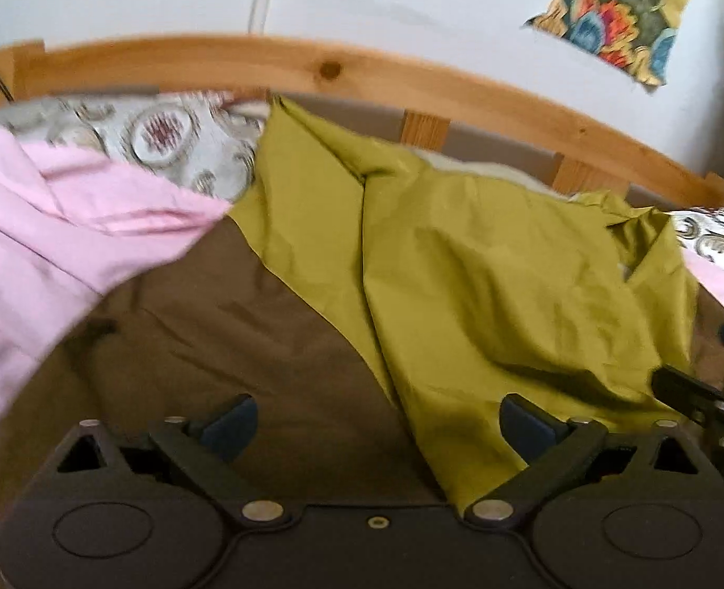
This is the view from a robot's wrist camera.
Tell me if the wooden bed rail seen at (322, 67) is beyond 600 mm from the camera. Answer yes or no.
No
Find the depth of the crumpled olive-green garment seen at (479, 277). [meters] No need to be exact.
0.19 m
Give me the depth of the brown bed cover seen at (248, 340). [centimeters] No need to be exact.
21 cm
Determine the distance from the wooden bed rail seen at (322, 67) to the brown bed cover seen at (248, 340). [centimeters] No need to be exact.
26 cm
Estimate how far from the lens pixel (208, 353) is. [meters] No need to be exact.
0.20 m
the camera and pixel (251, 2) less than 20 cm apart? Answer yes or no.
No
